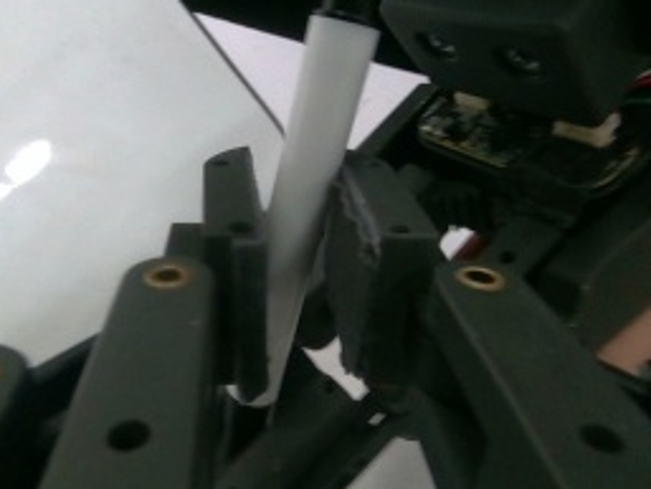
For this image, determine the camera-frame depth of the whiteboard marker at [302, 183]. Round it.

~0.10 meters.

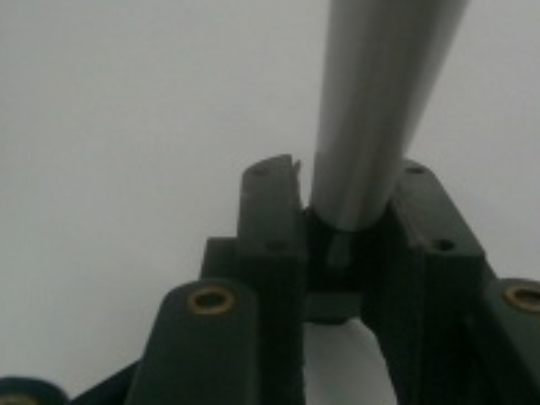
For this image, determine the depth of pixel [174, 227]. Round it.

~0.14 meters.

